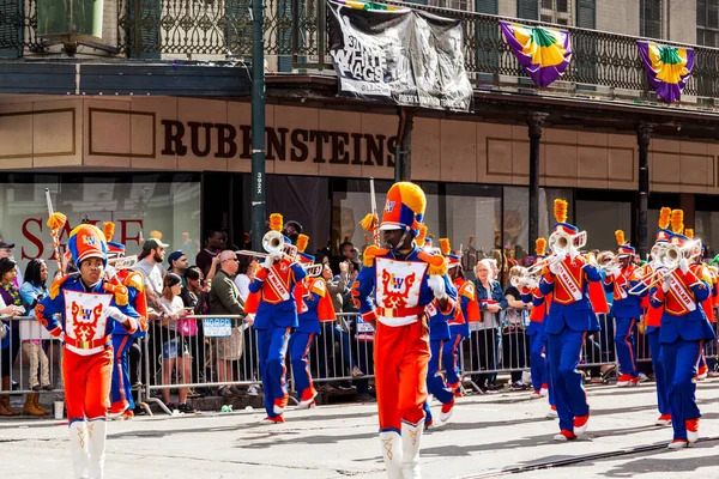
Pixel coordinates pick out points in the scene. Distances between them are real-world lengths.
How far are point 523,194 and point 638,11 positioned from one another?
4977 millimetres

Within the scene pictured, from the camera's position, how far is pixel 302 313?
15602 mm

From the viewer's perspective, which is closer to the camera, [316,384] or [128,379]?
[128,379]

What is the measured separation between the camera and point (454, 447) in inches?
503

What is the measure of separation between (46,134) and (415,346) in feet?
37.1

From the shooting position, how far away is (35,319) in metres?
15.7

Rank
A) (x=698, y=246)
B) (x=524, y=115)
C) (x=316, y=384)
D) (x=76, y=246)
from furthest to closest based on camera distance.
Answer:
(x=524, y=115) → (x=316, y=384) → (x=698, y=246) → (x=76, y=246)

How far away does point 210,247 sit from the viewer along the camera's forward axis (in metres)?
19.7

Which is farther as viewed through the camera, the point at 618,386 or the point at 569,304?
the point at 618,386

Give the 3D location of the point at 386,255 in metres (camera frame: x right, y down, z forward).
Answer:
(0.19, 0.11, 10.35)

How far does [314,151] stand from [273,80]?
115 inches

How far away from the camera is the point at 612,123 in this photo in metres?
25.5

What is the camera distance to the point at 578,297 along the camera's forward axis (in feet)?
44.8

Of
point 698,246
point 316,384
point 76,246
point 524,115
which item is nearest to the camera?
point 76,246

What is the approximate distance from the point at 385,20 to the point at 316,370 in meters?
5.42

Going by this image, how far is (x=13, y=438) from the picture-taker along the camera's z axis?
13523 millimetres

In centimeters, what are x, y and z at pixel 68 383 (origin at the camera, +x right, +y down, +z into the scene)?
(-202, 101, 1038)

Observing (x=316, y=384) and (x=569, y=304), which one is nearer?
(x=569, y=304)

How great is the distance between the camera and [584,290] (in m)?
13.7

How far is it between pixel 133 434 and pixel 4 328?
7.74ft

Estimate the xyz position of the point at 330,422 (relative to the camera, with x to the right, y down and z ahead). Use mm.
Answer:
(-295, 1838, 14984)

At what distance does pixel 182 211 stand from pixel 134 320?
10382 millimetres

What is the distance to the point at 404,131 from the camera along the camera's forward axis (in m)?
21.7
